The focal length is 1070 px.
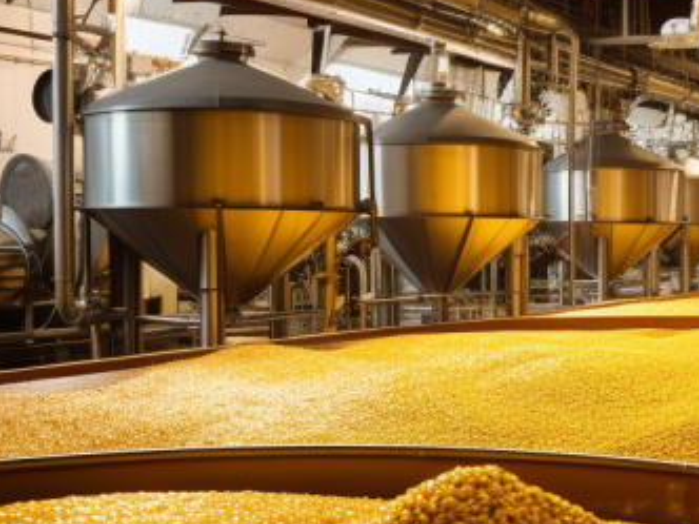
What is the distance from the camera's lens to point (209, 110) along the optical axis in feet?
17.1

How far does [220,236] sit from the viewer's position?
5.25m

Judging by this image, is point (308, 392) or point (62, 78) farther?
point (62, 78)

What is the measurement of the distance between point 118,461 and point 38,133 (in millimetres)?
10964

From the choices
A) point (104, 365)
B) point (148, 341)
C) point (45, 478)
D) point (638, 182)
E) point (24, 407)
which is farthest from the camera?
point (638, 182)

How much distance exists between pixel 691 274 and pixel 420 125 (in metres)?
5.33

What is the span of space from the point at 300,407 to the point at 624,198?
6.52 m

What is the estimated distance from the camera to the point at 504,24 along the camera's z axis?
8.05 m

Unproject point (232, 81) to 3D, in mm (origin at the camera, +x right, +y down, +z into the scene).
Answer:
(-529, -860, 5430)

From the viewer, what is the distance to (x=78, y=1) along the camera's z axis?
10.3 meters

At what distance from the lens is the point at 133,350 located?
19.3ft

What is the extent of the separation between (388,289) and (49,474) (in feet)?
24.9

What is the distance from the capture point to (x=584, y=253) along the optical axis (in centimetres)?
956

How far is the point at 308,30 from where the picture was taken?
528 inches

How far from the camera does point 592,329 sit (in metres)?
5.19

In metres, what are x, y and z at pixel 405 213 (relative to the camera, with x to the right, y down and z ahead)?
(0.38, -0.31, 7.00)

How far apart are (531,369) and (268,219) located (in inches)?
81.4

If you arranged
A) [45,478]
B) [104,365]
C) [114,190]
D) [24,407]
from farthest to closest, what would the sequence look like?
[114,190] → [104,365] → [24,407] → [45,478]

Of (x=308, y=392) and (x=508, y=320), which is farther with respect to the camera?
(x=508, y=320)

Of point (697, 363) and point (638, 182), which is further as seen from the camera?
point (638, 182)

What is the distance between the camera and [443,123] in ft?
23.2

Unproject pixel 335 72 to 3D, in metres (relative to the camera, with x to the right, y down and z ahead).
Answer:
(-0.11, -2.42, 14.30)

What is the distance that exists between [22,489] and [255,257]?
3677mm
